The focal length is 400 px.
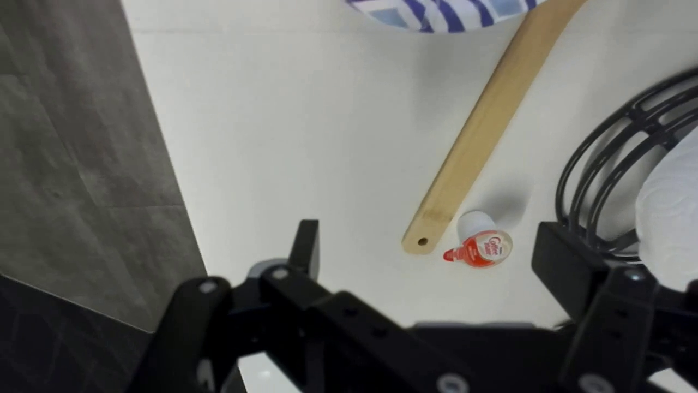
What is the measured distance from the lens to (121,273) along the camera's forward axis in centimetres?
150.3

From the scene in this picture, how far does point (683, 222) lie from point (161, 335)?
0.251 m

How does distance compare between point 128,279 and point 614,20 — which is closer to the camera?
point 614,20

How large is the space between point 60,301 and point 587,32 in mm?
1983

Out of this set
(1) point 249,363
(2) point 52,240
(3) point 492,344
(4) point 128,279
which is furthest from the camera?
(4) point 128,279

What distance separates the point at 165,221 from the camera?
4.447 ft

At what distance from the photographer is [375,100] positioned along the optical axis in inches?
8.96

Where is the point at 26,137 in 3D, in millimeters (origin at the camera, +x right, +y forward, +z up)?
(-930, 1144, 171)

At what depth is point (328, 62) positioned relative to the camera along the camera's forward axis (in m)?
0.212

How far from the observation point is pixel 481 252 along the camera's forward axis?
0.268m

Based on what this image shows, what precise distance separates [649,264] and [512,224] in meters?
0.084

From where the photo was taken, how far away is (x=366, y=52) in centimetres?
21.0

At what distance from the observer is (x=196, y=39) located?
20.1 cm

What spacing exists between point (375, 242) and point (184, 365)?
8.81 inches

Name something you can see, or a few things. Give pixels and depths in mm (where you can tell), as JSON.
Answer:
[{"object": "paper roll", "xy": [671, 218], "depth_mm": 219}, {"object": "black wire holder", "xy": [638, 114]}, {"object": "creamer cup", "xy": [486, 248], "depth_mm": 267}, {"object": "wooden spoon", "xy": [480, 125], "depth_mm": 238}]

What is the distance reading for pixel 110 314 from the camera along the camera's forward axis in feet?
5.439

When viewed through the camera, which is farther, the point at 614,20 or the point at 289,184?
the point at 289,184

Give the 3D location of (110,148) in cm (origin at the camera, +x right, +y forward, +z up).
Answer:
(-70.9, 117.7, 14.6)
